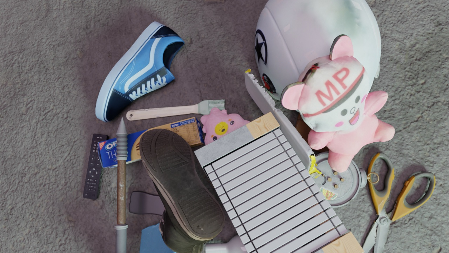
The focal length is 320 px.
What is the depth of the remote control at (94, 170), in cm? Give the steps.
Opposite edges: (101, 134), (89, 199)
Real size across the view ≈ 14.0 cm
Size in pixels = √((101 − 89)² + (199 − 134)²) = 66 px
Distance = focal length × real size ÷ size in pixels = 320 × 14.0 ÷ 66 = 67.9 cm
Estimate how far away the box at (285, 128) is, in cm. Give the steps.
Opposite edges: (244, 76), (320, 174)
Real size across the view ≈ 22.2 cm
Size in pixels = √((320 − 244)² + (174 − 76)²) = 124 px
Distance = focal length × real size ÷ size in pixels = 320 × 22.2 ÷ 124 = 57.3 cm
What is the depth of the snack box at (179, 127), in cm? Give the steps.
Opposite edges: (99, 156), (202, 129)
Real size across the view ≈ 21.7 cm
Size in pixels = √((202 − 99)² + (156 − 129)²) = 106 px
Distance = focal length × real size ÷ size in pixels = 320 × 21.7 ÷ 106 = 65.5 cm
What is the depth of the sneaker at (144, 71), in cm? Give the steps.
Opposite edges: (175, 33), (101, 120)
Real size across the view ≈ 23.8 cm
Size in pixels = √((175 − 101)² + (120 − 33)²) = 114 px
Distance = focal length × real size ÷ size in pixels = 320 × 23.8 ÷ 114 = 66.8 cm
